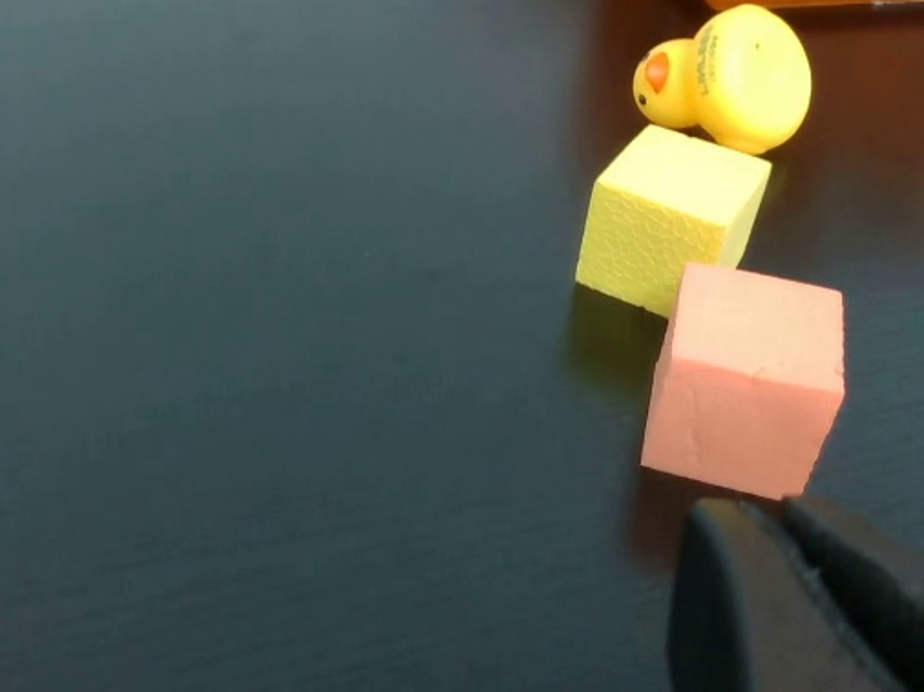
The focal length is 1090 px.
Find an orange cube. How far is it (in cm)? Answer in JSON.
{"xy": [744, 378], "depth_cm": 22.5}
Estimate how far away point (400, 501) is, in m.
0.241
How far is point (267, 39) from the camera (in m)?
0.405
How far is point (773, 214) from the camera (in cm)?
31.8
